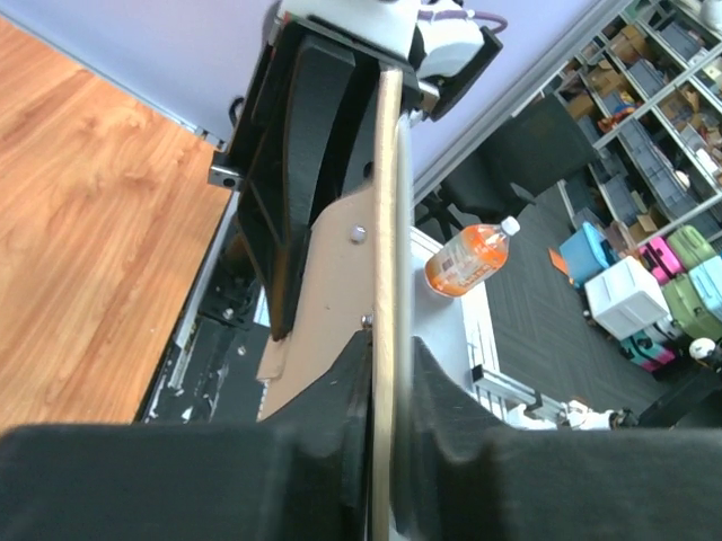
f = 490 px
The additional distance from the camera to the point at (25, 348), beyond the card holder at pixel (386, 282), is 0.4 metres.
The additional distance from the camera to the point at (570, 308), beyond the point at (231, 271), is 3.1 metres.
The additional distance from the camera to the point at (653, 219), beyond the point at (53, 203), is 3.9 metres.
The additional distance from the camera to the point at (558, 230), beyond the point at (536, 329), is 1.5 metres.
